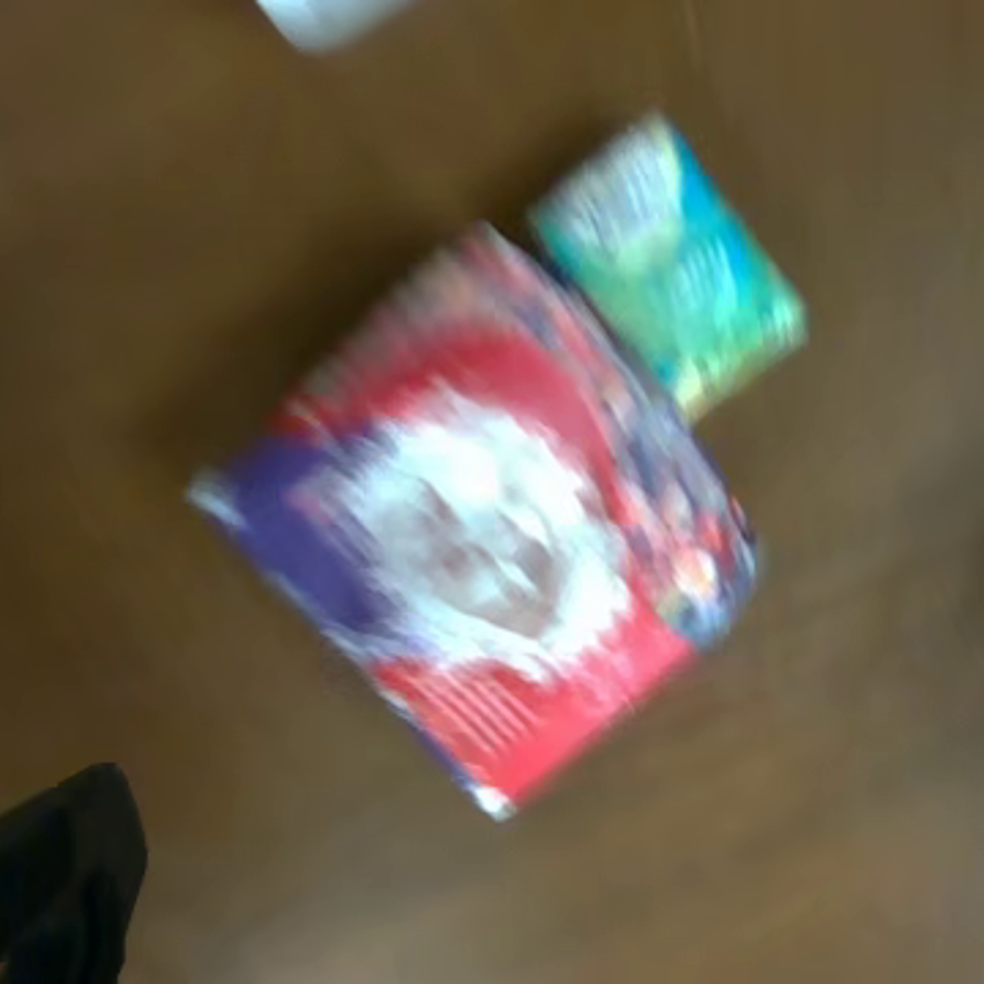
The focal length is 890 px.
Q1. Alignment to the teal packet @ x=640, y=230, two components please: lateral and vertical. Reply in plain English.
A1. Correction is 17 mm right and 26 mm up.

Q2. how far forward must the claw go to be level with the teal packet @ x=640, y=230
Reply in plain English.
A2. The teal packet @ x=640, y=230: 203 mm.

